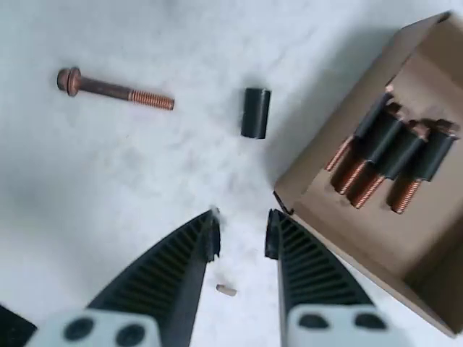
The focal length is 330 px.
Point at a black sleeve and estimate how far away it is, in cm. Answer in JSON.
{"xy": [255, 113], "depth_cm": 21.4}
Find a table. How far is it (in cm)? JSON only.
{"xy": [109, 181], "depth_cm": 23.2}
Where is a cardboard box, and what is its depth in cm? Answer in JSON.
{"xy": [427, 241], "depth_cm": 25.2}
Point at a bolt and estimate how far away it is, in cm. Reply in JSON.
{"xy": [116, 91], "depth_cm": 21.0}
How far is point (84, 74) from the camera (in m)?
0.216
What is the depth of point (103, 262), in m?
0.246
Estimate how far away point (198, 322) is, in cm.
26.2
